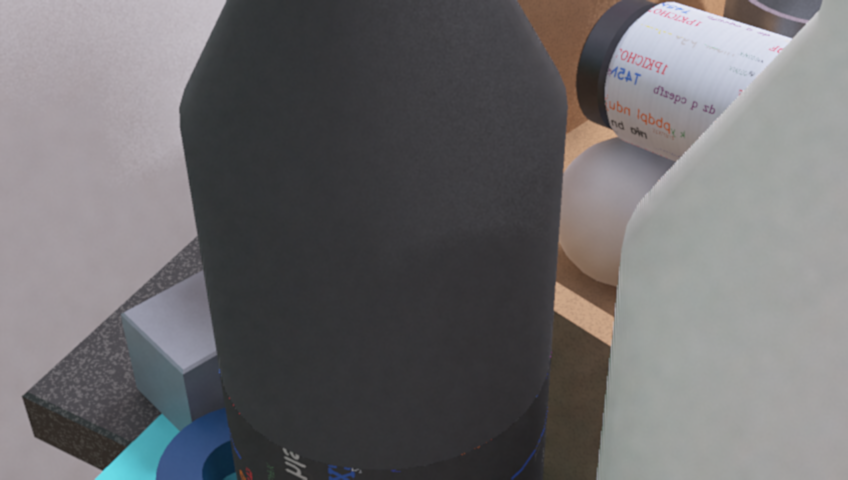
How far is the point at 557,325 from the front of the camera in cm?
41.0

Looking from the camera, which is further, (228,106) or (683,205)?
(228,106)

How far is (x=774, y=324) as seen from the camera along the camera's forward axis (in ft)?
0.721

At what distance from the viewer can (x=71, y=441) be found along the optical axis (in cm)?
55.0

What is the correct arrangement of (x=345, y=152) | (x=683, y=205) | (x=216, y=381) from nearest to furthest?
(x=683, y=205), (x=345, y=152), (x=216, y=381)

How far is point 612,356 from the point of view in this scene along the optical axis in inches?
10.56

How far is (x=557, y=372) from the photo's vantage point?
0.422 metres

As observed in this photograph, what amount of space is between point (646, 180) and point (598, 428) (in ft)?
0.513

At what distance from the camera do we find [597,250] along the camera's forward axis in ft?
1.817

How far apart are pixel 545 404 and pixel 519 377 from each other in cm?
3.2

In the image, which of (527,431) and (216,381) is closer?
(527,431)

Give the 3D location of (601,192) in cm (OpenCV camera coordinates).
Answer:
(7.4, -2.0, 54.9)

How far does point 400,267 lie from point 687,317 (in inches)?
2.63

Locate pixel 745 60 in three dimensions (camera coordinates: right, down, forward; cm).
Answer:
(12.2, -6.8, 49.6)

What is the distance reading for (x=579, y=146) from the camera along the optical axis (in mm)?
671

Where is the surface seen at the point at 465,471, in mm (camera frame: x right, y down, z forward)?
(10, 57, 322)

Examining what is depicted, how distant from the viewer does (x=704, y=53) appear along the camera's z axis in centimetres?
50.5

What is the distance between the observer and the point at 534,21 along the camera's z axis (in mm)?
612

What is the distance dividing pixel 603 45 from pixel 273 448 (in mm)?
271

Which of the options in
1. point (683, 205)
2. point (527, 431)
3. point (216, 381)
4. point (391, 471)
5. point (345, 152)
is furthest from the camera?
point (216, 381)

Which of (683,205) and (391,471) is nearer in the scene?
(683,205)

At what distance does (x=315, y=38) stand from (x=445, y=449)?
0.358 feet

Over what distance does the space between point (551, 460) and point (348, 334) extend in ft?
0.600
